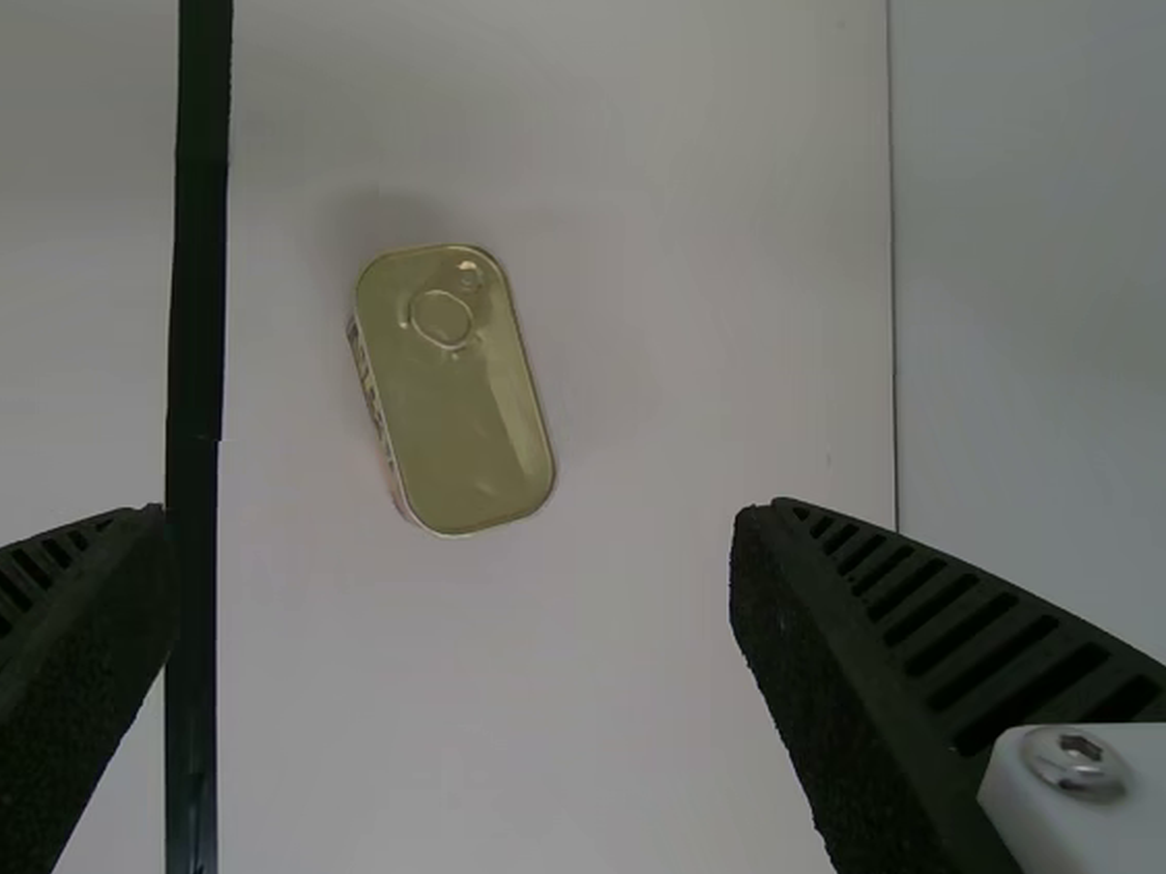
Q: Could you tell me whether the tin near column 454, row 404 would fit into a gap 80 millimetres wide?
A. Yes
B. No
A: A.
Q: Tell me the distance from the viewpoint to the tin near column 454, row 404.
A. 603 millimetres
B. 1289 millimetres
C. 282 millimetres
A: C.
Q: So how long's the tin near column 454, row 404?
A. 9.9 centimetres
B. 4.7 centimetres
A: A.
